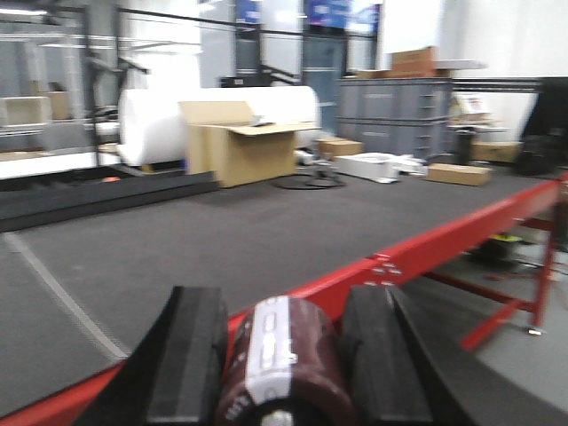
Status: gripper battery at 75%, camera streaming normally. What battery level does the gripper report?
75%

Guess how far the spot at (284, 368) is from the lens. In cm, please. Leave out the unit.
9.1

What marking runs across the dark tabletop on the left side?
A pale straight stripe

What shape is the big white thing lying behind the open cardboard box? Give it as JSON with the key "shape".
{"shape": "cylinder"}

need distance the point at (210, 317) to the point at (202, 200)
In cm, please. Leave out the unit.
141.1

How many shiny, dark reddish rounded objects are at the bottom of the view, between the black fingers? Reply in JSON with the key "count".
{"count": 1}

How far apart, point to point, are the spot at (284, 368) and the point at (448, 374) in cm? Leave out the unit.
3.2

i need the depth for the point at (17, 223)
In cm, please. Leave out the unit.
117.2

